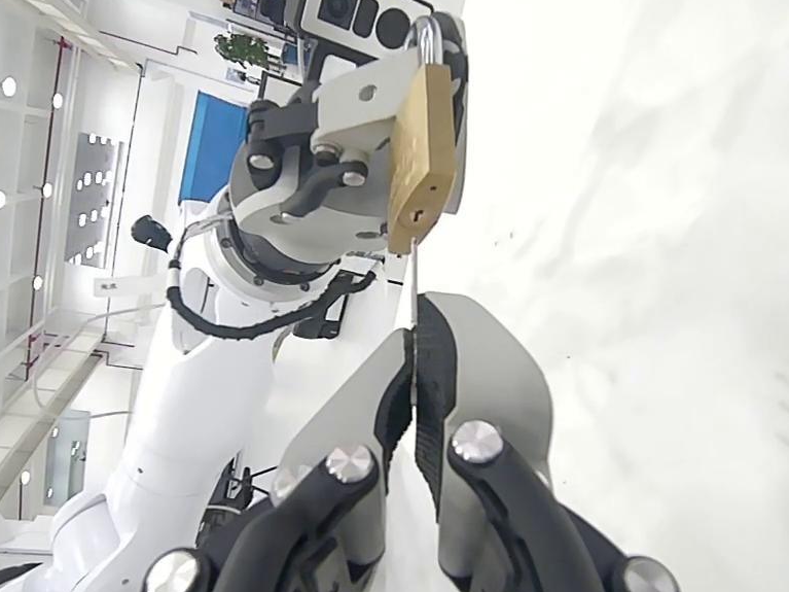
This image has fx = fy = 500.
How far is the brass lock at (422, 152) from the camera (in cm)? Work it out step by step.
Actual size: about 4.5 cm
Edge pixels: (420, 239), (425, 62)
Size in the image = sqrt((425 - 420)^2 + (239 - 62)^2) = 177 px
Distance = focal length * actual size / size in the image = 500 * 4.5 / 177 = 12.7 cm
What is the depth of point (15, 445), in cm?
472.3
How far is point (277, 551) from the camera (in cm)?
7.2
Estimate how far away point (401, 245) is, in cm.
14.7
